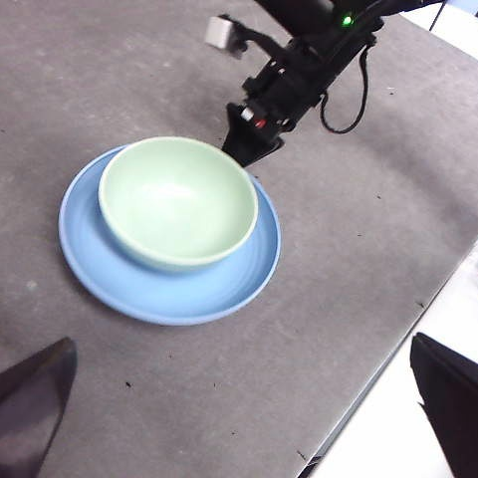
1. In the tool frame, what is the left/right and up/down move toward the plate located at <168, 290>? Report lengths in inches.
Left 2.9 in; down 4.8 in.
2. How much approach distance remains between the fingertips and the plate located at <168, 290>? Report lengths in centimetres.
Approx. 27.4 cm.
